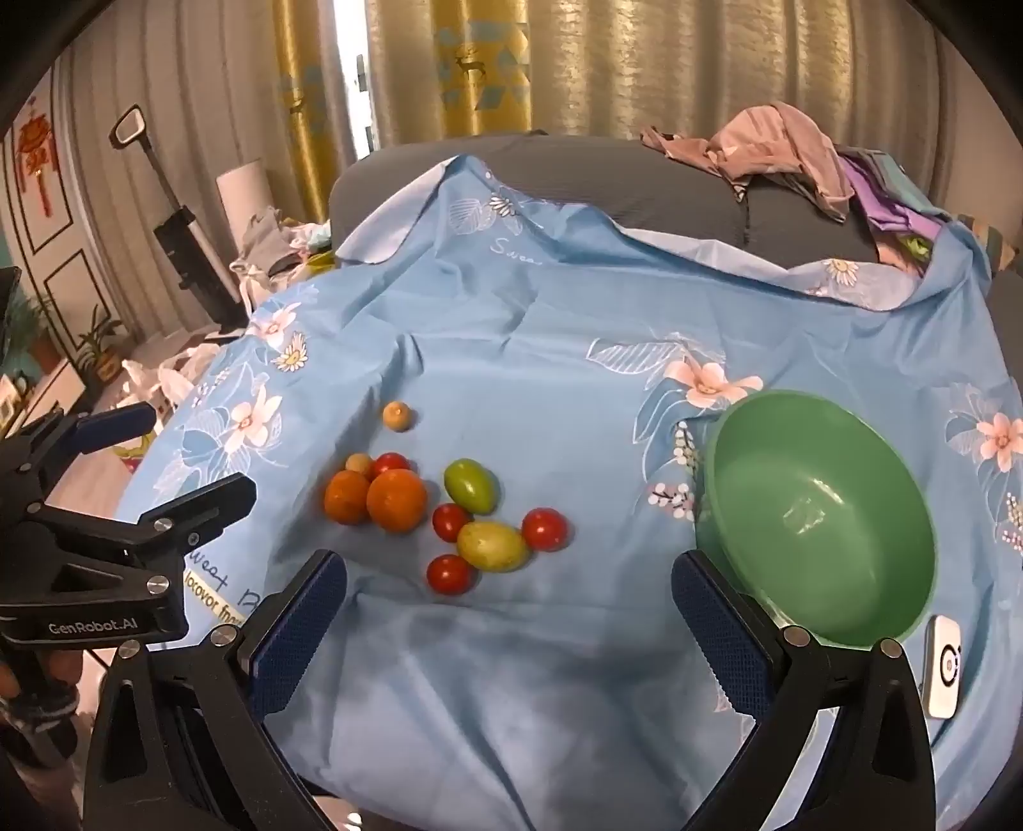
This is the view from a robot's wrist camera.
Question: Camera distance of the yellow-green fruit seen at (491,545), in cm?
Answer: ~24.0 centimeters.

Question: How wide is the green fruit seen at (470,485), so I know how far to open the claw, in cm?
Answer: ~4.6 centimeters.

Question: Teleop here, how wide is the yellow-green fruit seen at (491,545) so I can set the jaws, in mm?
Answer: ~33 millimeters.

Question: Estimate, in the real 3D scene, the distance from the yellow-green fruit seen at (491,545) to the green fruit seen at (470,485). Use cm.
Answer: ~5.3 centimeters.

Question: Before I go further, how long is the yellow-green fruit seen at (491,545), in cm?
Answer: ~4.7 centimeters.

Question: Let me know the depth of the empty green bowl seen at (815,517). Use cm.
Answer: ~24.9 centimeters.

